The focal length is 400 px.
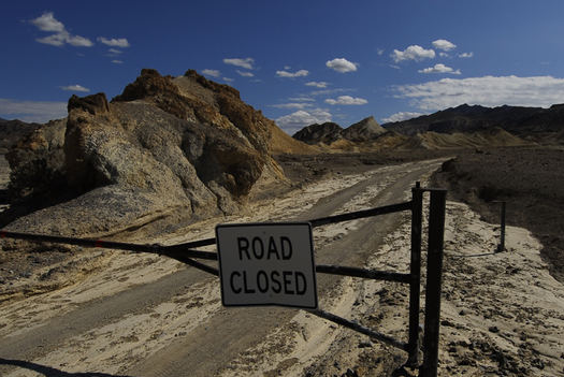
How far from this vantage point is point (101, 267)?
8087 millimetres

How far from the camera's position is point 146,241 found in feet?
34.0

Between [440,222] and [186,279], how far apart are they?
5.25 metres

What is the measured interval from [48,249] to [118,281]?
1969 millimetres

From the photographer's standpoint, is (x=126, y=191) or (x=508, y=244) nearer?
(x=508, y=244)

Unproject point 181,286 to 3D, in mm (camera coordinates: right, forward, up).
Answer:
(-1639, 6696, -1633)

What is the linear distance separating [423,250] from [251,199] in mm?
9106

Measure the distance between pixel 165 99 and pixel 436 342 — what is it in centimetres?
1531

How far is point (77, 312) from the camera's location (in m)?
5.95

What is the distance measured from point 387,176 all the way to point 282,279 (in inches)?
997

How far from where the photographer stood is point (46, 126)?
1807 centimetres

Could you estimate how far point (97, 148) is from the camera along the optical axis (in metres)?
11.3

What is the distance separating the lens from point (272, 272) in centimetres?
306

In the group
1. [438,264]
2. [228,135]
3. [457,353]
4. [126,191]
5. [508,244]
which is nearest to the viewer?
[438,264]

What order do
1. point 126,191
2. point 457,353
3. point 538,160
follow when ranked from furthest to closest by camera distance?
1. point 538,160
2. point 126,191
3. point 457,353

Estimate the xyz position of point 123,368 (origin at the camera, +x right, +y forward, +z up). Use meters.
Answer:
(-1.63, 4.18, -1.88)

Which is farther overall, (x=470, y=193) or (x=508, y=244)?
(x=470, y=193)

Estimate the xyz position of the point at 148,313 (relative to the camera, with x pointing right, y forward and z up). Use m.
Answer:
(-1.84, 5.68, -1.76)

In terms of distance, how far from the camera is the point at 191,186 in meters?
12.9

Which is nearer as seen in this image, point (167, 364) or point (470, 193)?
point (167, 364)

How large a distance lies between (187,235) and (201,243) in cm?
742

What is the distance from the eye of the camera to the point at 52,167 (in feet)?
49.9

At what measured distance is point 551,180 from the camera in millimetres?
15413
